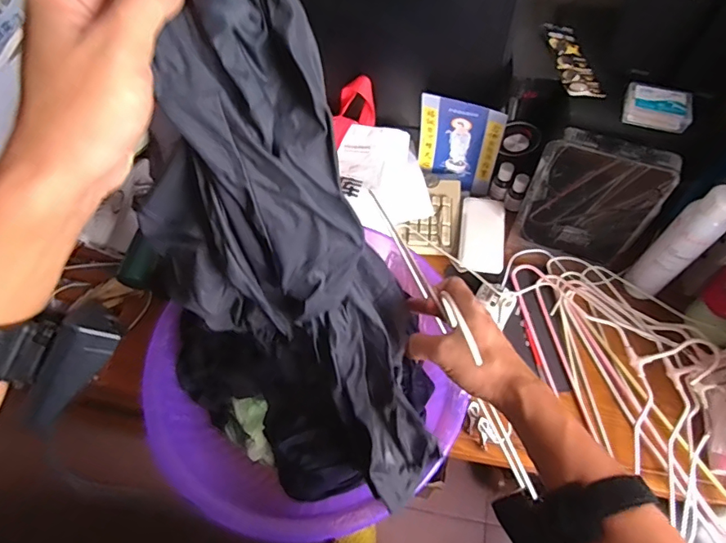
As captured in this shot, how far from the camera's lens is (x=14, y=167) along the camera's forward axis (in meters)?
0.221

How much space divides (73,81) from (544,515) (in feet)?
1.267

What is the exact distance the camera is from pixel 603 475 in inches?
12.85

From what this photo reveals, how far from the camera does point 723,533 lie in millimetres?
644

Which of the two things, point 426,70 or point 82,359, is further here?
point 426,70

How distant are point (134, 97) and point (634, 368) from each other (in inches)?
28.74

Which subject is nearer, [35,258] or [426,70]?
[35,258]

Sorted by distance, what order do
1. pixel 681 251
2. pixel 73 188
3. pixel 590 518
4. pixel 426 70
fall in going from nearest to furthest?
pixel 73 188 < pixel 590 518 < pixel 681 251 < pixel 426 70

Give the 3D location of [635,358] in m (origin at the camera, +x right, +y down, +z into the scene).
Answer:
(0.402, 0.128, 0.707)

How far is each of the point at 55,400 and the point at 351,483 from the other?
420 millimetres

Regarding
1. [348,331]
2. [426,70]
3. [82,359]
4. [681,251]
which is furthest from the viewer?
[426,70]

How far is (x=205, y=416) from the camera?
0.675 m

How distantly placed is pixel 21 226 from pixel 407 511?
53.92 inches

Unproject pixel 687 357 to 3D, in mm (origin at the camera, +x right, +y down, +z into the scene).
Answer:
(475, 126, 700)

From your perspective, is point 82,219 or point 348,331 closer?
point 82,219

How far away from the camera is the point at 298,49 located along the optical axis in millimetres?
248

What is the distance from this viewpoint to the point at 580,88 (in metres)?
0.679

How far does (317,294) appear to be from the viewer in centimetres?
37.4

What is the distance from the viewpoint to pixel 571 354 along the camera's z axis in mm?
759

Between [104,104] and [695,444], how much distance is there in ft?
2.542

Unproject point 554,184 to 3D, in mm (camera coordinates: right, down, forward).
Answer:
(382, -172, 951)

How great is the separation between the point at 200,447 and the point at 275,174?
18.94 inches

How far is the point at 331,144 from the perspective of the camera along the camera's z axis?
28.6cm
